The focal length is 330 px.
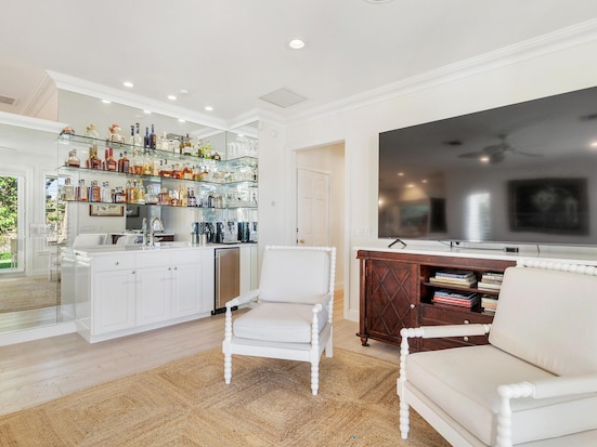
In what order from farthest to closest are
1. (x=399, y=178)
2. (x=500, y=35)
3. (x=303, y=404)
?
(x=399, y=178) > (x=500, y=35) > (x=303, y=404)

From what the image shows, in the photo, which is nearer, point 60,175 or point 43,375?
point 43,375

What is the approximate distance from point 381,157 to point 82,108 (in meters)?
3.21

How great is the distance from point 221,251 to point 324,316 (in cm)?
210

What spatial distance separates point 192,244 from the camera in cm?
427

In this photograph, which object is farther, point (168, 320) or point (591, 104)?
point (168, 320)

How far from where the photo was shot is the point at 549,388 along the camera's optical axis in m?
1.08

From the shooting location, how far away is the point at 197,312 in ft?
13.0

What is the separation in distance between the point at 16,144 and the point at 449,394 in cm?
423

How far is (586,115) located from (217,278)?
3902 millimetres

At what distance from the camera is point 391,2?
7.03ft

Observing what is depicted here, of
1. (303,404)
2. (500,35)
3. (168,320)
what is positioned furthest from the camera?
(168,320)

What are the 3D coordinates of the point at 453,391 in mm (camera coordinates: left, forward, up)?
(-664, 1373, -718)

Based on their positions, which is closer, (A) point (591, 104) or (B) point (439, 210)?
(A) point (591, 104)

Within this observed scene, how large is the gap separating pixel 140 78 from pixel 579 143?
3.85m

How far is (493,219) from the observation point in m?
2.52

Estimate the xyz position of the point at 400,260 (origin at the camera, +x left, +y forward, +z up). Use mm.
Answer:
(-886, 2790, -318)

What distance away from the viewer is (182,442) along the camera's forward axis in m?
1.75

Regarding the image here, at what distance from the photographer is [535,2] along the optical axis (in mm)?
2090

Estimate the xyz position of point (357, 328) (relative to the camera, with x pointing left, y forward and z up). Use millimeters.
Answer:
(-646, 3551, -1151)

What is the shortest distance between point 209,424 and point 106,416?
0.64 metres

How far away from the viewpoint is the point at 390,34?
2504 mm

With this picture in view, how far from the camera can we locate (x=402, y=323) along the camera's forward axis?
9.08 ft
